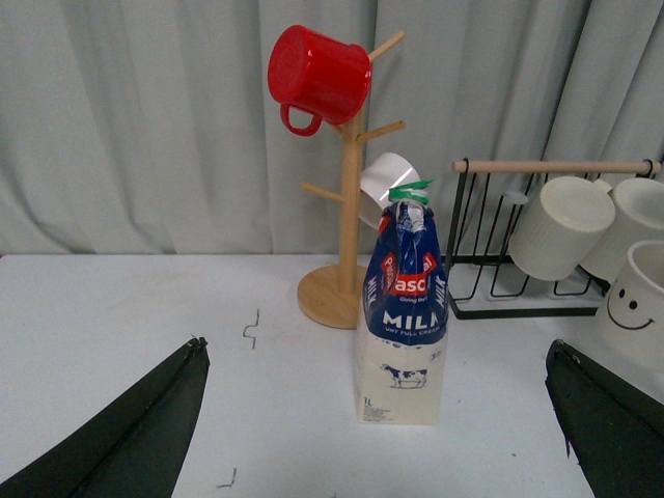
Q: What side-to-side motion aligns the claw with the small white mug seen at column 630, row 313? Use millimeters.
A: 235 millimetres right.
Q: In the photo, does the cup seen at column 319, row 75 appear to the left of the hand?
A: Yep.
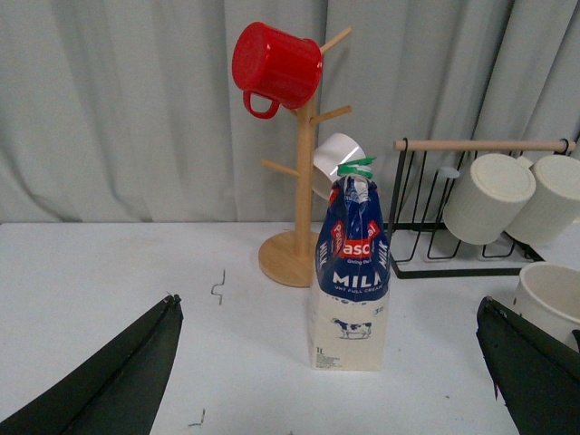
Q: What side-to-side motion aligns the claw with the small white mug seen at column 488, row 197? Use millimeters.
A: 219 millimetres right.
Q: In the photo, does the cup seen at column 276, row 65 appear to the left of the hand?
A: Yep.
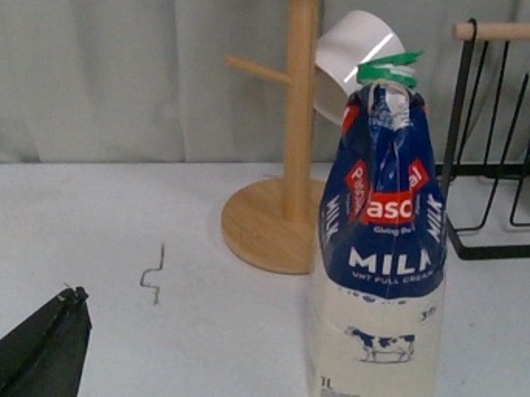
Q: What side-to-side motion aligns the claw with the small white mug seen at column 361, row 37? Use millimeters.
A: 58 millimetres right.
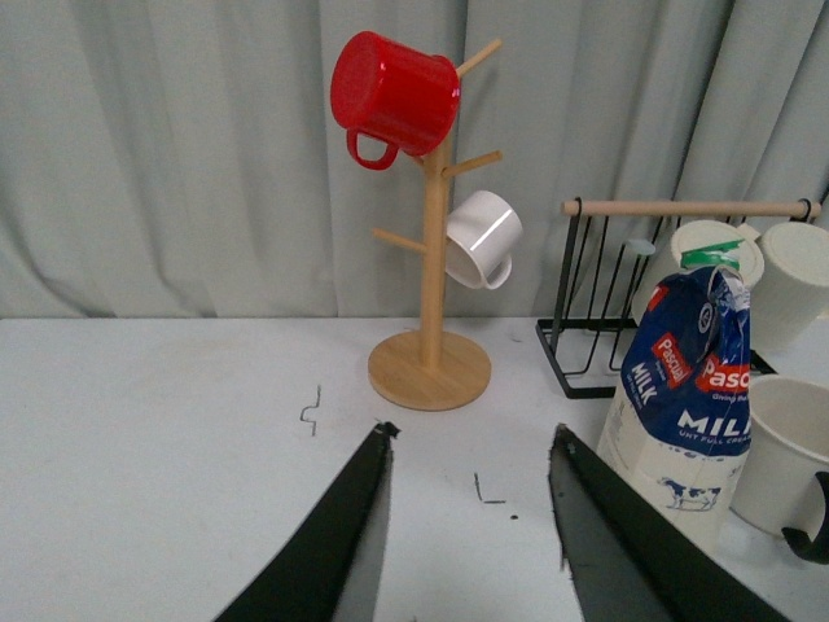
Q: What side-to-side motion aligns the claw with the cup seen at column 395, row 93? Use millimeters.
A: 21 millimetres left.
